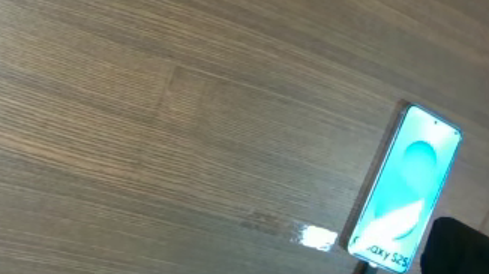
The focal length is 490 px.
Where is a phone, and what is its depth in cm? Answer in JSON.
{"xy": [422, 151], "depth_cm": 44.4}
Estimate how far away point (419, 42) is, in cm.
44.9
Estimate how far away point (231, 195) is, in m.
0.398
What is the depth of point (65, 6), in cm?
35.5
